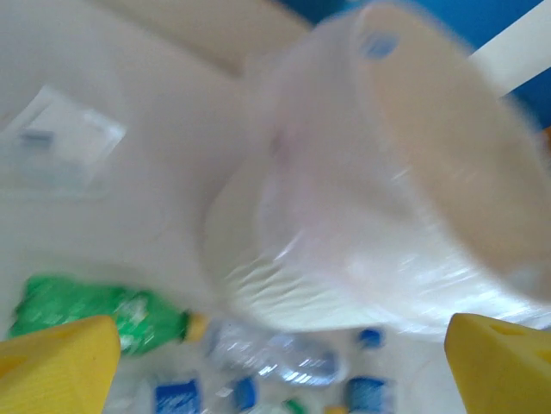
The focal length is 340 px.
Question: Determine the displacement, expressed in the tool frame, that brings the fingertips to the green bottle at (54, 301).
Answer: 7.3 in to the left, 4.6 in down, 5.7 in forward

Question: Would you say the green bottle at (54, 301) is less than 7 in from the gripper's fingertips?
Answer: no

